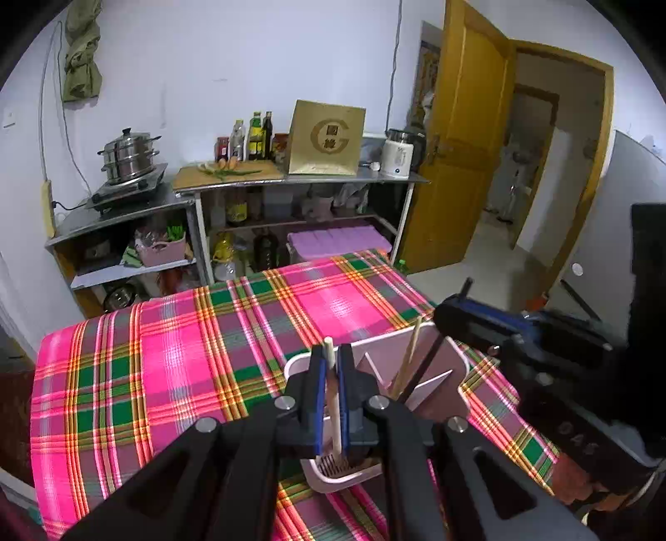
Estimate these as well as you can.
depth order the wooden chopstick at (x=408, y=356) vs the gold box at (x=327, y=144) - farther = gold box
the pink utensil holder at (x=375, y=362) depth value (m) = 0.228
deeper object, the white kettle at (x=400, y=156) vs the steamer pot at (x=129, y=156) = white kettle
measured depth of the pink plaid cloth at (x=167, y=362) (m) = 0.303
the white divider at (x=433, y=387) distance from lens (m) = 0.218
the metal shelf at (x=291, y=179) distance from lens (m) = 0.929
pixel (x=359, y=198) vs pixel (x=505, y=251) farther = pixel (x=505, y=251)
